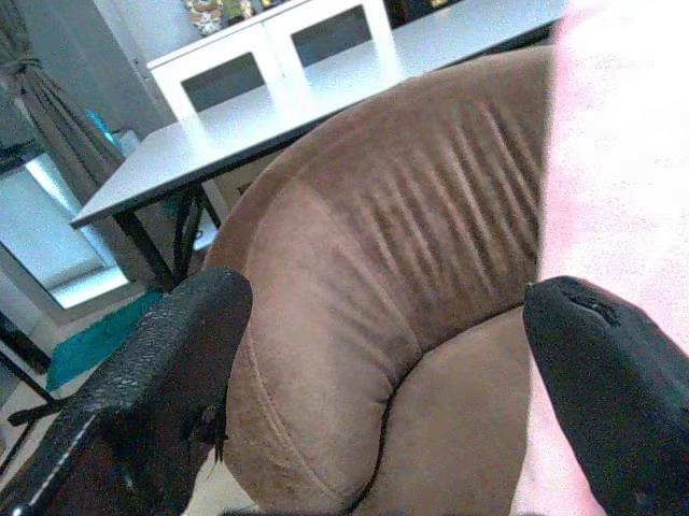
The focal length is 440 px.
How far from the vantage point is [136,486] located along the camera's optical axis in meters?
0.07

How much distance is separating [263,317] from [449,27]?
88.7 centimetres

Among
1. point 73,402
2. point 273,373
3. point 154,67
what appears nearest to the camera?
point 73,402

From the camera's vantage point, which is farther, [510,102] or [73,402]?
[510,102]

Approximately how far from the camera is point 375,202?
2.064ft

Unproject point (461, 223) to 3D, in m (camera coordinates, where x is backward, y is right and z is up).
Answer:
(-0.648, 0.164, 0.049)

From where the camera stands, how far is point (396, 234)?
633mm

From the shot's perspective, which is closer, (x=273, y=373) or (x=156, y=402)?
(x=156, y=402)

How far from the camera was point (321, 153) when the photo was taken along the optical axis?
646 millimetres

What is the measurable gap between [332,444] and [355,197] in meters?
0.32

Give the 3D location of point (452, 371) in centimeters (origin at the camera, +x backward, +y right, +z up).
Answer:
(-64.3, 15.0, -16.8)

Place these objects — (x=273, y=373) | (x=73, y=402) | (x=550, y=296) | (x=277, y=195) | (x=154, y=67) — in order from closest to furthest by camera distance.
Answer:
1. (x=73, y=402)
2. (x=550, y=296)
3. (x=273, y=373)
4. (x=277, y=195)
5. (x=154, y=67)

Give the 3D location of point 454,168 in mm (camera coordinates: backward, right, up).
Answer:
(-645, 154, 129)

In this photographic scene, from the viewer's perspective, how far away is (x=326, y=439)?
1.612 feet

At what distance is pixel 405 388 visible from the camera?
657mm

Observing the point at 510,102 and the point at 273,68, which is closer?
the point at 510,102

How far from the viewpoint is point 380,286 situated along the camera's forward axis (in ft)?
2.05

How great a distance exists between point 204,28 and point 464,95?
122.5 centimetres

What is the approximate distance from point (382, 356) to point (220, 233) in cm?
28.2

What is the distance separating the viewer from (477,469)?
508mm

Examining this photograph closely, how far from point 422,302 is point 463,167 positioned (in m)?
0.21

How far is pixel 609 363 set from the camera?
0.07 m

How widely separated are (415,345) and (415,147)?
11.65 inches
